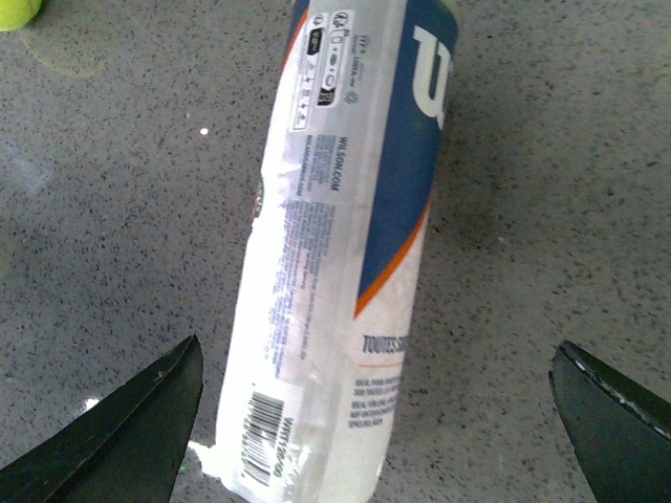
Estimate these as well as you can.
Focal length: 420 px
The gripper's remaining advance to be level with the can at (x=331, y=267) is 51 mm.
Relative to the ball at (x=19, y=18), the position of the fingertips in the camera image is lower.
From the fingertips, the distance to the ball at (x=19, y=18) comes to 350 mm.
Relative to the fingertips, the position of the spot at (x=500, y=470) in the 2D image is lower.
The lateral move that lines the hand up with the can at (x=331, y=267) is 9 mm left.
